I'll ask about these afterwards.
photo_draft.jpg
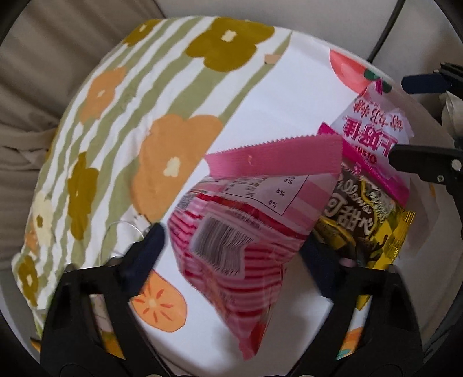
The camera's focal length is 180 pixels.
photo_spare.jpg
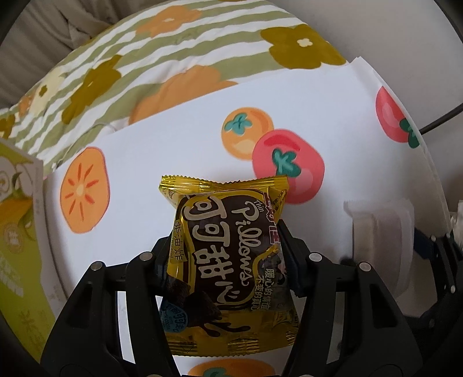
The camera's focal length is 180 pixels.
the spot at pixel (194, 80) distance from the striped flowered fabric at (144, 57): 23.3 centimeters
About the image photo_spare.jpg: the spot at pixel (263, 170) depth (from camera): 13.0 centimeters
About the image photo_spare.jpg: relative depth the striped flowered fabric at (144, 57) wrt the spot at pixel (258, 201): 33.4 centimeters
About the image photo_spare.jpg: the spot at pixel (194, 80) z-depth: 38.1 centimeters
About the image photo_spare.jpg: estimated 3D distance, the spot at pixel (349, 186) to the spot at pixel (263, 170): 7.4 centimeters
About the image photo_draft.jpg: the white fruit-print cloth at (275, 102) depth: 16.4 centimeters
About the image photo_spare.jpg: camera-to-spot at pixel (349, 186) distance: 12.4 centimeters
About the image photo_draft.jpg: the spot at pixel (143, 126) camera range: 42.8 centimeters
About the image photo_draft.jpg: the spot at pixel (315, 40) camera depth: 14.8 centimeters
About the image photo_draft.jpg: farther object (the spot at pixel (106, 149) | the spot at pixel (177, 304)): The spot at pixel (106, 149)
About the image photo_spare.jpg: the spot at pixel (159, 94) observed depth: 37.1 centimeters
